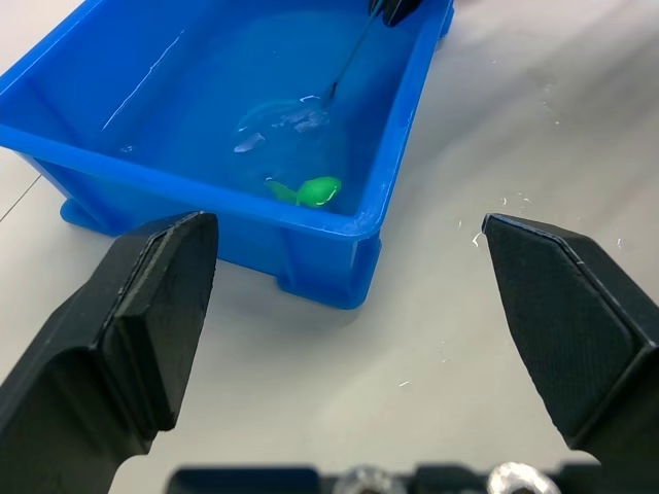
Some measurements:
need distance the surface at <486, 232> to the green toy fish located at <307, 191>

0.144 metres

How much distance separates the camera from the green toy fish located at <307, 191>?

0.231 metres

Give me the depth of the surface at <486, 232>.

0.099 metres

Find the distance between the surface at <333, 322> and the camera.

0.209 metres

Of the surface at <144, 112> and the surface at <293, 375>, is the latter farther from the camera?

no

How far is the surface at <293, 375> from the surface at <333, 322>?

0.033 metres

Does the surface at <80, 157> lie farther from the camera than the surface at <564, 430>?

yes

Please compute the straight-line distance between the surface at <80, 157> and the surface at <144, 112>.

0.112 metres

